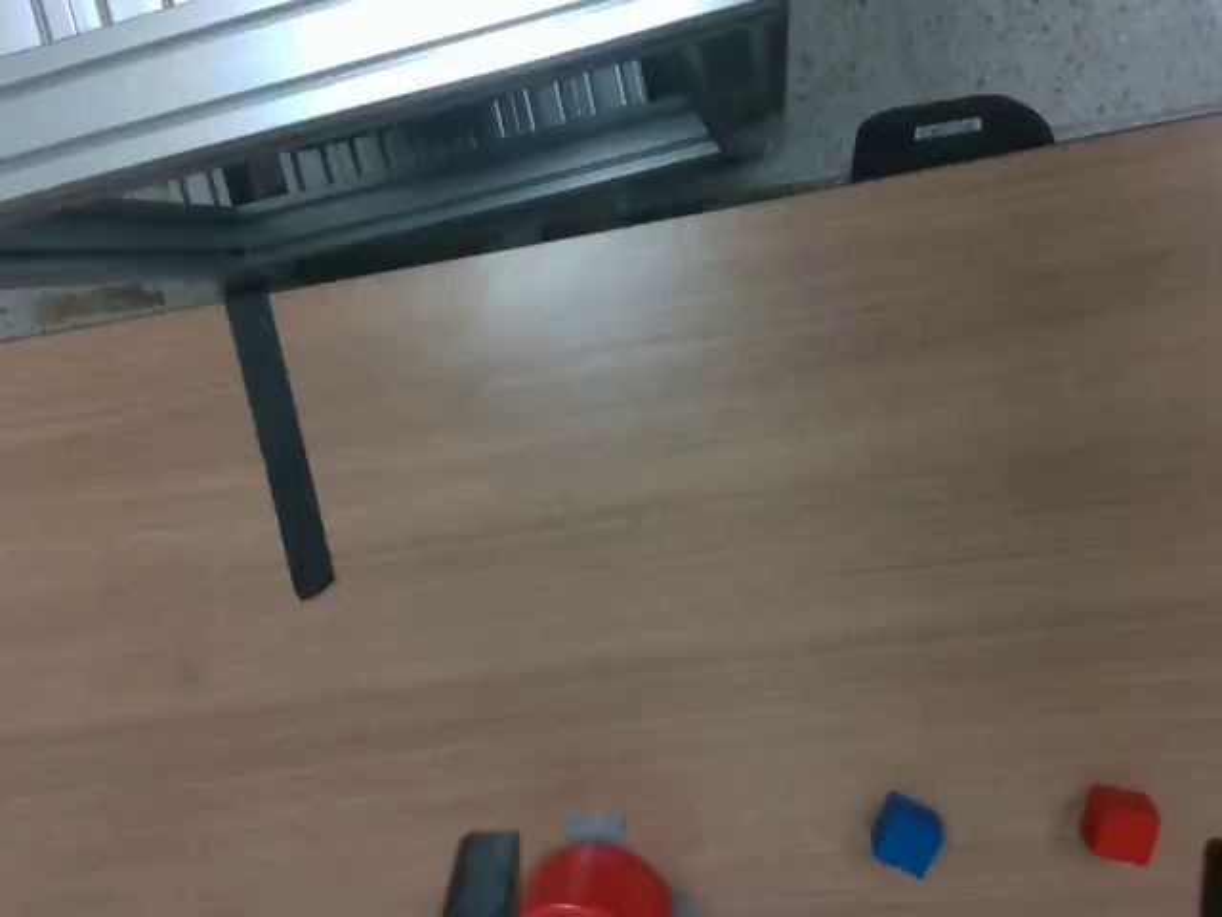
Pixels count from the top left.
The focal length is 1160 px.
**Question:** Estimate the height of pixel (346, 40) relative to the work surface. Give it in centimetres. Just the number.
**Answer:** 5.8

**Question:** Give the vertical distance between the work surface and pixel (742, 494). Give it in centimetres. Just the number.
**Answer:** 0.0

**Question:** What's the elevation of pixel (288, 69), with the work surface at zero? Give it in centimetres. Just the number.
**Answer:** 5.8

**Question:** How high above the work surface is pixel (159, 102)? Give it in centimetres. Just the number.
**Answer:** 5.7

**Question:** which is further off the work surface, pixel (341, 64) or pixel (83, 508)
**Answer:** pixel (341, 64)

